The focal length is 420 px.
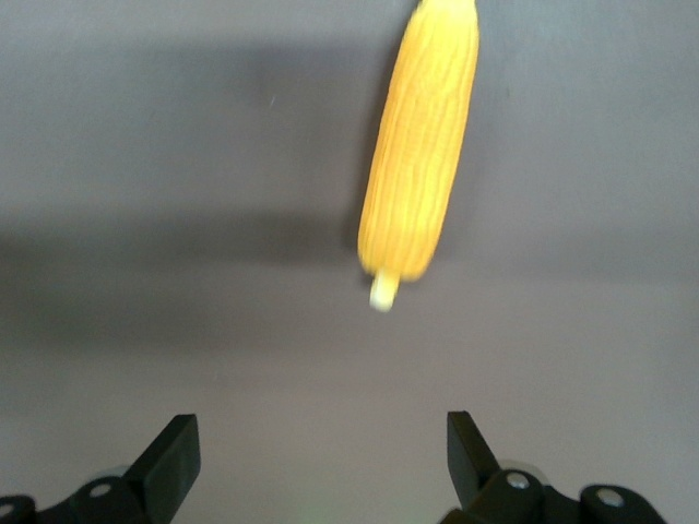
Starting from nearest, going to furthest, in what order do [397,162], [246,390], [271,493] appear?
[397,162]
[246,390]
[271,493]

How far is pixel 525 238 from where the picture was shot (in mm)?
290

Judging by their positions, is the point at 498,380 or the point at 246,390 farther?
the point at 246,390

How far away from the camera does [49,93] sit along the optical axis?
26.9 centimetres

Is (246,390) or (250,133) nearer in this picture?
(250,133)

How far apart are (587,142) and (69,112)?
0.331 meters

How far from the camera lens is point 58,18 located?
24.9cm

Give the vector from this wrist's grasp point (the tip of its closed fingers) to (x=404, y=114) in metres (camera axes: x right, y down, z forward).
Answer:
(0.038, -0.138, 0.058)

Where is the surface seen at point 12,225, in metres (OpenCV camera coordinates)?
(-0.255, -0.029, 0.315)

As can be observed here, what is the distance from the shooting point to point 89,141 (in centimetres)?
28.1

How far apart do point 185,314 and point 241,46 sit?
20.5 centimetres

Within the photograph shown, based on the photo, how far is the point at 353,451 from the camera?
39.7cm

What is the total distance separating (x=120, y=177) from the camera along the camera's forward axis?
291 mm

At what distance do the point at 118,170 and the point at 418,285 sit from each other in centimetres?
22.6

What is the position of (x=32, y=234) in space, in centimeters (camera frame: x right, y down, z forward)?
(-24.2, -2.2, 31.7)

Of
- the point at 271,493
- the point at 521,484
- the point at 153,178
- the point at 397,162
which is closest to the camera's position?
the point at 521,484

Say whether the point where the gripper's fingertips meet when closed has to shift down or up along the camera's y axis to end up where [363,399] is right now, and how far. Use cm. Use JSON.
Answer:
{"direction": "down", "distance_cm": 5.8}

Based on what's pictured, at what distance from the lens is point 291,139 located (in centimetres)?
27.2

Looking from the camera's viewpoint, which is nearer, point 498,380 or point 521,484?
point 521,484

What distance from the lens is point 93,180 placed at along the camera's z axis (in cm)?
29.3

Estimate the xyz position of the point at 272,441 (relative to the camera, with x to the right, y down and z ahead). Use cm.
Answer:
(-7.6, 16.9, 39.9)

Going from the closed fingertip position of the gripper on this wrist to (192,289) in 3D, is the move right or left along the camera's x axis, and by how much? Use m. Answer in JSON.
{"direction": "left", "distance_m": 0.113}

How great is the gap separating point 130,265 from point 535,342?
1.044 feet

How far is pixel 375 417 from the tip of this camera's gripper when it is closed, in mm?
227

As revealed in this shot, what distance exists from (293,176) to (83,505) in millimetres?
219

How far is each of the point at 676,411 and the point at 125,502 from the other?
0.414m

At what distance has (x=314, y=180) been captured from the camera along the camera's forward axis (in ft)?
0.926
